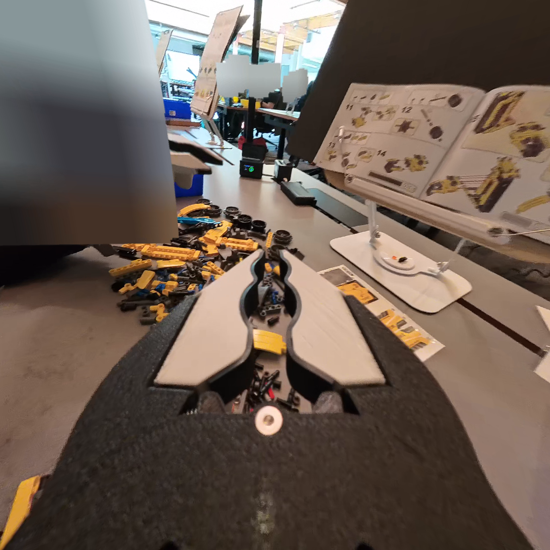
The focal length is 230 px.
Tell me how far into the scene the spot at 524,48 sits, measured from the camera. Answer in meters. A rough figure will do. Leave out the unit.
0.24
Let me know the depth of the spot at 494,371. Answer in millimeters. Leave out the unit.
278
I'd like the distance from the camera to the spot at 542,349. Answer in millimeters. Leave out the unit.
315
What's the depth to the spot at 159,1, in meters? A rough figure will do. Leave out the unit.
4.52
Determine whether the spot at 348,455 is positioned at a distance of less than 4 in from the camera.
Yes
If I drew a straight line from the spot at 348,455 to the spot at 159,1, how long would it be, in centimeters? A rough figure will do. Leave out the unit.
737
